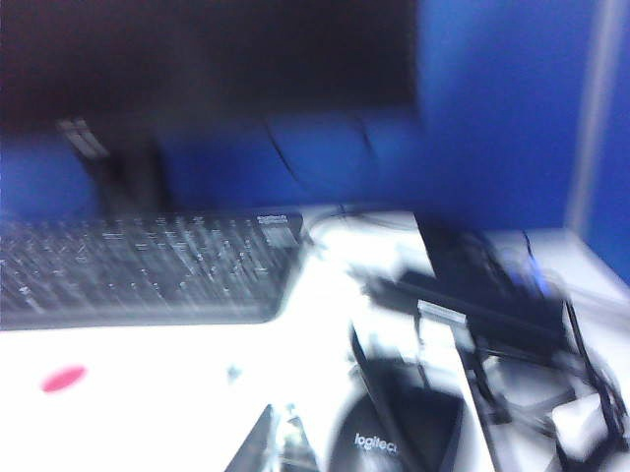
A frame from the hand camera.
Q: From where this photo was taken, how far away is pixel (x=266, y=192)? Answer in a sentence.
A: The distance between the lens and pixel (x=266, y=192) is 572 mm.
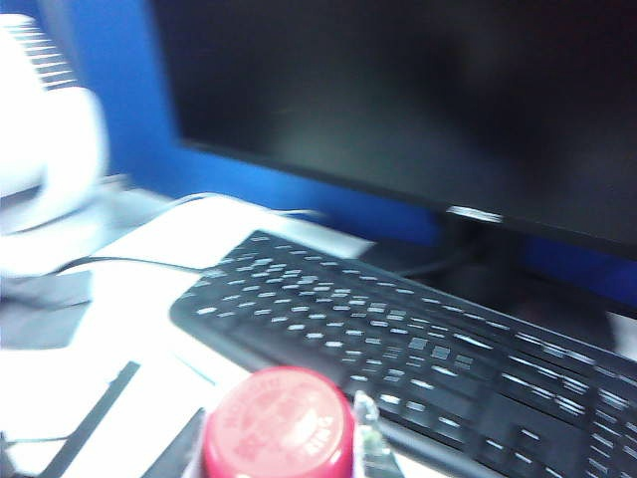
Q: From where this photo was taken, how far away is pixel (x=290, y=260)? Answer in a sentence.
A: The distance between the lens and pixel (x=290, y=260) is 471 mm.
